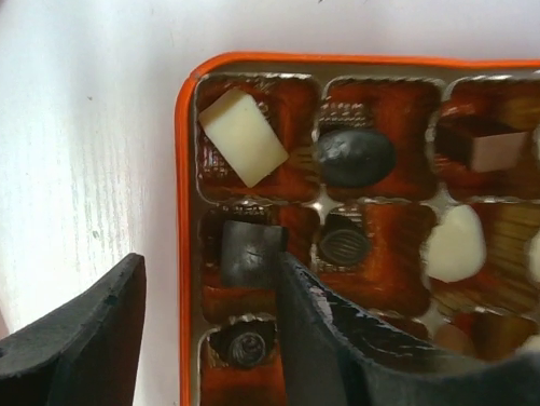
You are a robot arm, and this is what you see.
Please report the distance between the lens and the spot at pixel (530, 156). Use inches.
approx. 7.5 inches
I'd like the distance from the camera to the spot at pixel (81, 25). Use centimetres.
approx. 18.4 centimetres
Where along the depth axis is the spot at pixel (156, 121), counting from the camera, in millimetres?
approx. 195 millimetres
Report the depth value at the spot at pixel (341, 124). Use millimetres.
approx. 179 millimetres
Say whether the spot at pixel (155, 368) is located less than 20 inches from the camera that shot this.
yes
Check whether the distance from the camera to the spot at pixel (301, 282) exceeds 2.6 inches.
yes
